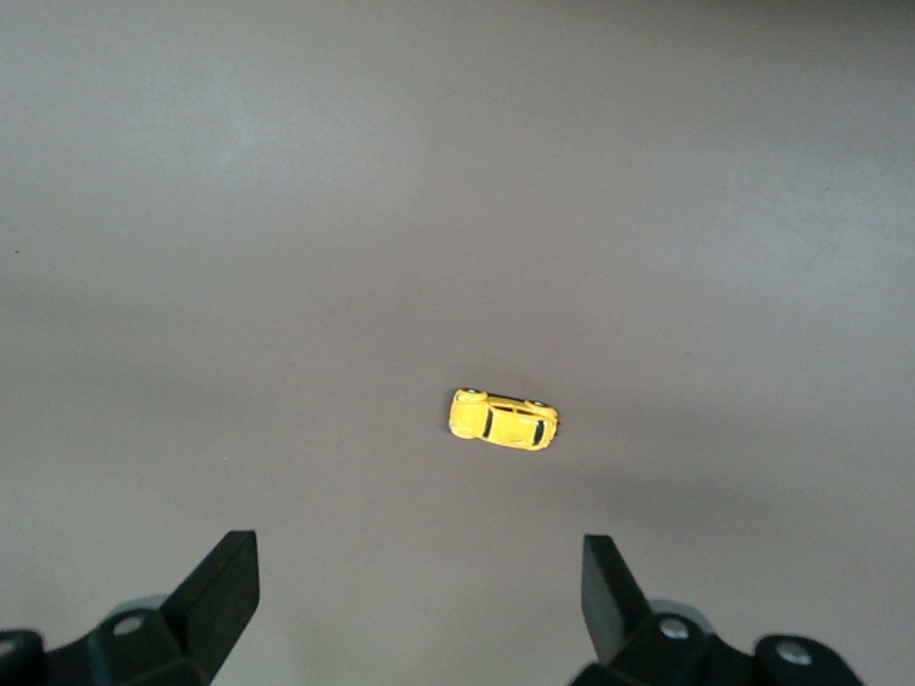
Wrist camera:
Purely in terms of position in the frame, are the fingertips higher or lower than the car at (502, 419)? Lower.
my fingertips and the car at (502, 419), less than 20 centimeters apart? No.
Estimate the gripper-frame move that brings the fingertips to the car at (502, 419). 5.4 centimeters right, 5.2 centimeters down and 35.8 centimeters forward.
